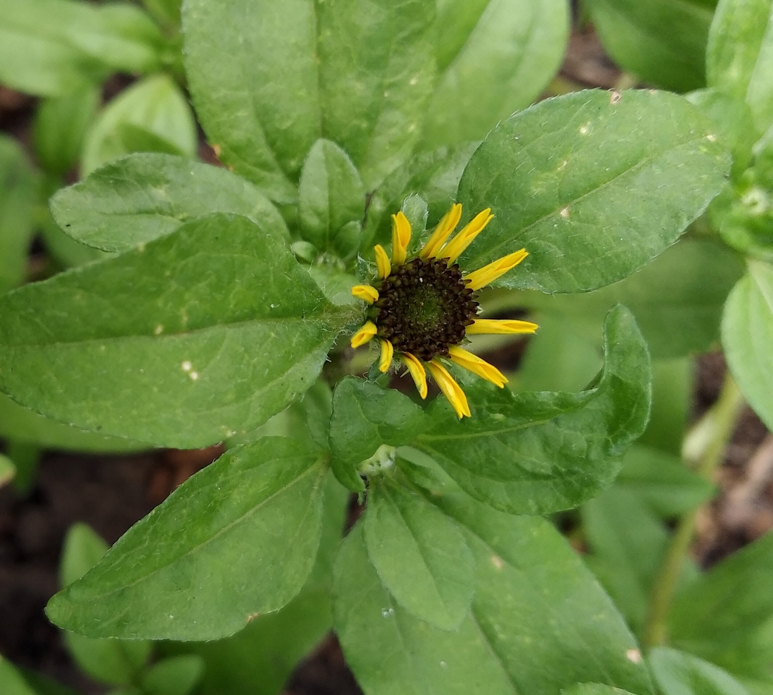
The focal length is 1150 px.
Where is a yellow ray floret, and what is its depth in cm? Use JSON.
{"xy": [500, 326], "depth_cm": 16.7}
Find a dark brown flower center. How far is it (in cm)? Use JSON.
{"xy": [424, 308], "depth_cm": 17.0}
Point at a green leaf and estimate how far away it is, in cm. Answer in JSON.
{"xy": [209, 550], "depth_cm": 16.0}
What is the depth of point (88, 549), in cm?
25.2
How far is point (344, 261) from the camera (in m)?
0.186
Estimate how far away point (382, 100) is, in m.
0.184
